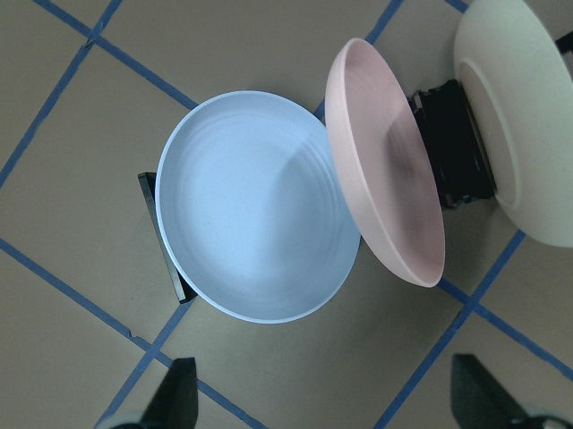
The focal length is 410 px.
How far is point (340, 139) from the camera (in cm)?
23.6
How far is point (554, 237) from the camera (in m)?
0.298
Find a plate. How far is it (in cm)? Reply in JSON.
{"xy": [260, 232], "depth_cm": 38.3}
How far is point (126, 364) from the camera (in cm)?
42.5
